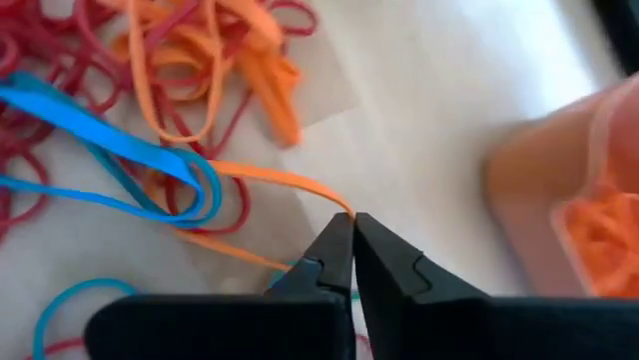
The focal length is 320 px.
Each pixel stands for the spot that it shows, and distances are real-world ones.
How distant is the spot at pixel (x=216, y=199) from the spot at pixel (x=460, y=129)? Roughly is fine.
The segment joining the spot at pixel (x=460, y=129) and the spot at pixel (x=216, y=199) has a length of 13 centimetres.
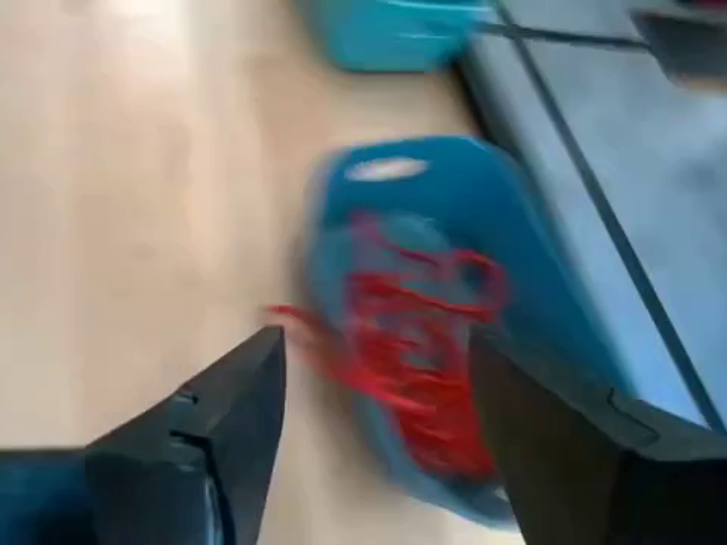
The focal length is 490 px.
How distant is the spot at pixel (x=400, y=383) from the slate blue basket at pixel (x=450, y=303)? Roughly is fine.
The segment joining the slate blue basket at pixel (x=450, y=303) and the spot at pixel (x=400, y=383) has a length of 6 centimetres.
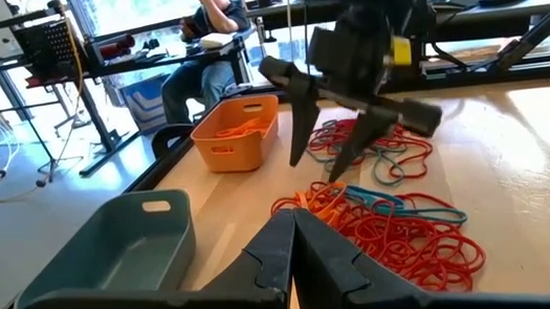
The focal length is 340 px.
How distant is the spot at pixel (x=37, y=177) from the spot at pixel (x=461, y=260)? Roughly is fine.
The segment joining the spot at pixel (x=461, y=260) and the spot at pixel (x=37, y=177) has a length of 320 centimetres.
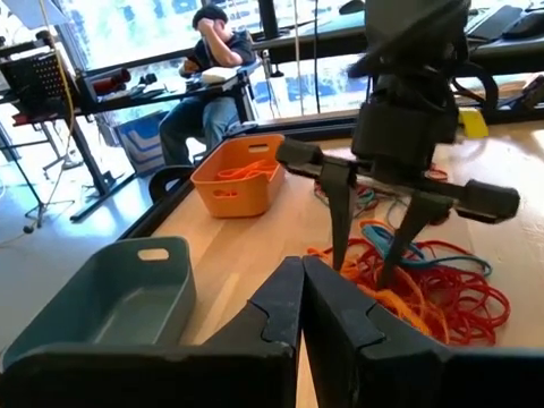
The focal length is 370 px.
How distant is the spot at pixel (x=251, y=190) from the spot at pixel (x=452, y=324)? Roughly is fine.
The segment joining the spot at pixel (x=452, y=324) and the spot at pixel (x=251, y=190) has a length of 27 centimetres.
